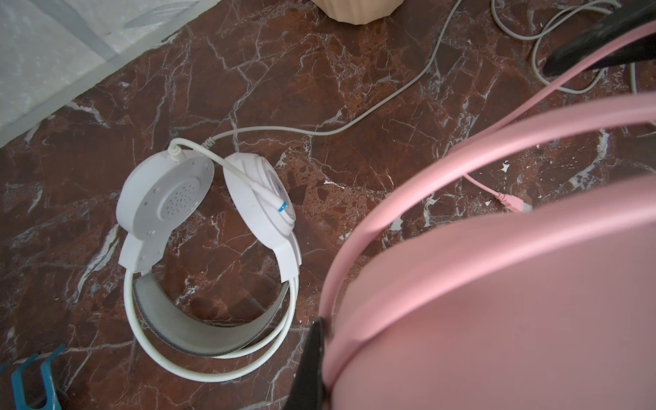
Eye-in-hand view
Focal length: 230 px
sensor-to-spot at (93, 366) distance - 0.274m
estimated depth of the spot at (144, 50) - 0.314m
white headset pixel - (209, 227)
